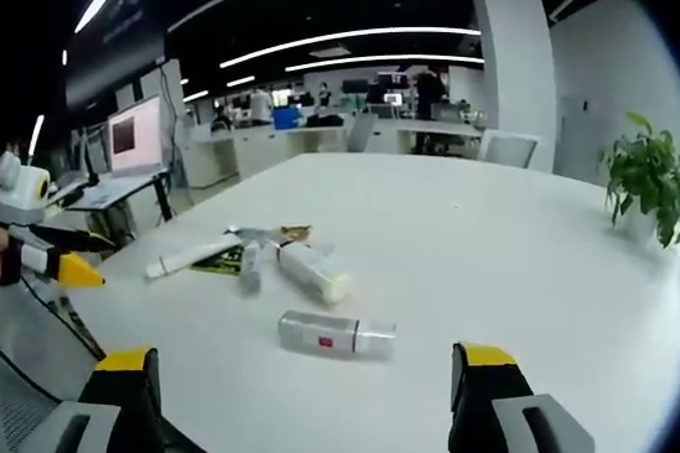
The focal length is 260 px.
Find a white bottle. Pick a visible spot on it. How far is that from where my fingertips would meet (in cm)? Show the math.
Where the fingertips would meet: pixel (326, 341), depth ≈ 12.8 cm
White bottle: pixel (301, 263), depth ≈ 35.4 cm
Ahead = object depth - fingertip depth = 35.4 - 12.8 = 22.6 cm
Right of the fingertips ≈ -1.5 cm
Down from the fingertips ≈ -1.7 cm
Total distance = sqrt(ahead^2 + right^2 + down^2) = sqrt(22.6^2 + (-1.5)^2 + (-1.7)^2) = 22.7 cm
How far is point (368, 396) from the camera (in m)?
0.204
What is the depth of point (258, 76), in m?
4.841
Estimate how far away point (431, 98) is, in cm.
340.4
